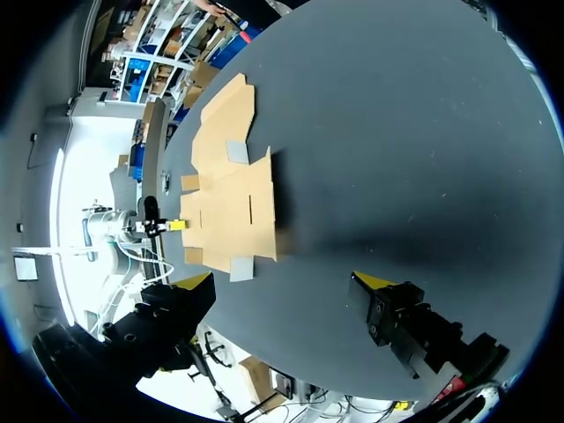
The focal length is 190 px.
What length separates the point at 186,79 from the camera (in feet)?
6.228

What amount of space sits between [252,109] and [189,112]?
41.8 centimetres

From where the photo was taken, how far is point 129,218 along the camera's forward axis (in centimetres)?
39.6

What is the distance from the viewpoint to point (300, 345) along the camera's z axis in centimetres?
21.7

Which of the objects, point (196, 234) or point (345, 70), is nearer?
point (345, 70)

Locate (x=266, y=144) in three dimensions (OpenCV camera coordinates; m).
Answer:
(-0.025, -0.097, 0.257)

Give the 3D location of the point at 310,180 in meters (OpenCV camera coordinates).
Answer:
(0.030, -0.036, 0.208)

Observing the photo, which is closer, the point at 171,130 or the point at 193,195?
the point at 193,195

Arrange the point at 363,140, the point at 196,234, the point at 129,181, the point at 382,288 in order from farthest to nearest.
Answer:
the point at 129,181, the point at 196,234, the point at 363,140, the point at 382,288

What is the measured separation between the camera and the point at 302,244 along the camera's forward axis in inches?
8.54

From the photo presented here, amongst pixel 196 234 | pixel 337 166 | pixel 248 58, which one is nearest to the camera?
pixel 337 166

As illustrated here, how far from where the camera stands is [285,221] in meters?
0.233

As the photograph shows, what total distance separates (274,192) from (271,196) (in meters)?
0.012

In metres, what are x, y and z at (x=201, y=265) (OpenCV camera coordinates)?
(-0.207, 0.135, 0.421)

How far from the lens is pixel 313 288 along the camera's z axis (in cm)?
20.6

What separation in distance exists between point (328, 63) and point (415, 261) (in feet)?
0.819

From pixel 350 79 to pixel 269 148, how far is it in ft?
0.449

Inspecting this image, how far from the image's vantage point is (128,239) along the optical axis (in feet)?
1.310

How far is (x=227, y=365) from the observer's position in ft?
6.545

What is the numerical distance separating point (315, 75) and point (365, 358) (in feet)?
1.186

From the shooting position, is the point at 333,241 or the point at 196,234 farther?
the point at 196,234

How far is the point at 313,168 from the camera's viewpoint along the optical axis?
0.206 meters

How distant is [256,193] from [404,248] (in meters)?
0.205
